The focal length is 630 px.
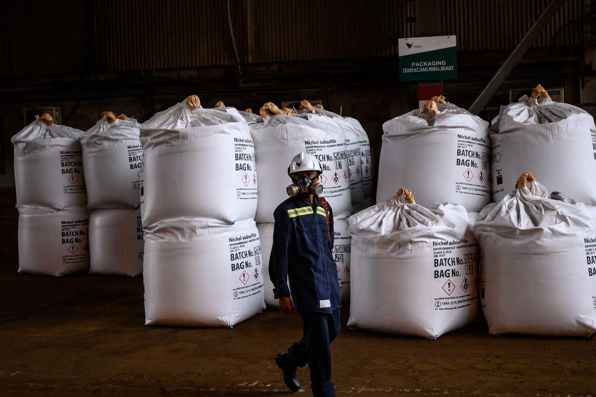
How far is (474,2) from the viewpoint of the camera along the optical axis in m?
10.1

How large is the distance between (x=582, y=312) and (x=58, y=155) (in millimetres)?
5516

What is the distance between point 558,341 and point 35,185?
558 centimetres

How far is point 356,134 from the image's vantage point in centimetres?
586

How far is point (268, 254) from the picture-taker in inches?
203

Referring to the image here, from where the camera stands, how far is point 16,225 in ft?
27.7

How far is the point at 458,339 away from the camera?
4.08 meters

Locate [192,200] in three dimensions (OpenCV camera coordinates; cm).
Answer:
(-76, 2, 458)

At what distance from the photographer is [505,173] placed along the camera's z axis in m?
4.83

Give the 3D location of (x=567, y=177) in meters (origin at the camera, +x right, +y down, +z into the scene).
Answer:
(1.96, -0.15, 4.60)

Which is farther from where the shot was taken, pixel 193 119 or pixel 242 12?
pixel 242 12

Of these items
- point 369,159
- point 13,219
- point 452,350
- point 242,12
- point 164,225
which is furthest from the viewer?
point 242,12

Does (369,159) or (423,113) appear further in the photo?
(369,159)

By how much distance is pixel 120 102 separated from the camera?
1138cm

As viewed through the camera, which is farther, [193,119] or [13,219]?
[13,219]

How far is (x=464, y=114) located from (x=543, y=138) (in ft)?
1.99

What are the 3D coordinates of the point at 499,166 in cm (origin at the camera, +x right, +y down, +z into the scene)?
(155, -25, 489)

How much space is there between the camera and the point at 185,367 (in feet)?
12.2

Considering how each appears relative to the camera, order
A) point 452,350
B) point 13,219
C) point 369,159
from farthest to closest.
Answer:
1. point 13,219
2. point 369,159
3. point 452,350

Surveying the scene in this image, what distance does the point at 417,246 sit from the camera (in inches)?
159

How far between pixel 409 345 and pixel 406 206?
0.92 meters

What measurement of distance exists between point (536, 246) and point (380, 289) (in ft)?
3.30

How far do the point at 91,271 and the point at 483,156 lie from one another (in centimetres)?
436
